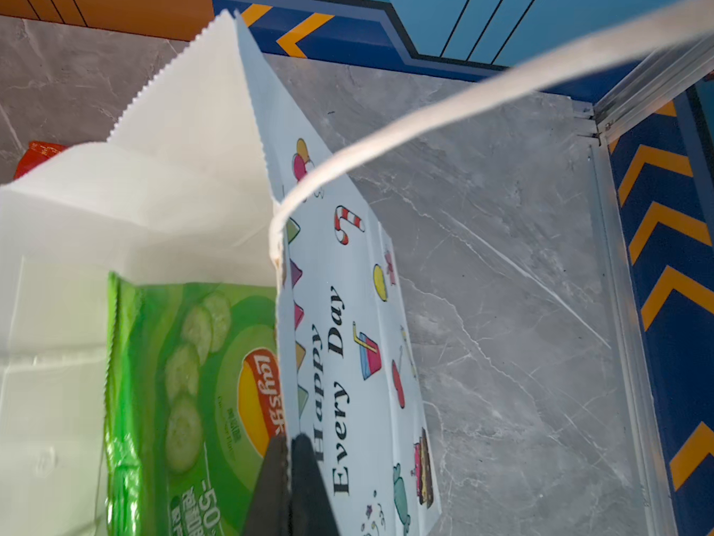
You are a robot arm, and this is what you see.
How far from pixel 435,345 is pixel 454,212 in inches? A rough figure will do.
Around 6 inches
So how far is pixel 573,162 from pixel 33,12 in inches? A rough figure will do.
Around 31 inches
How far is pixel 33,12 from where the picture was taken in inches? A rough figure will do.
Around 17 inches
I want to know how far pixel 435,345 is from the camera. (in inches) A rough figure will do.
Around 17 inches
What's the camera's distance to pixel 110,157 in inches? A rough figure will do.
Around 4 inches
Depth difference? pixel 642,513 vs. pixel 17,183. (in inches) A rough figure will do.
Around 12 inches
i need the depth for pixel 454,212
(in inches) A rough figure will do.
Around 19 inches
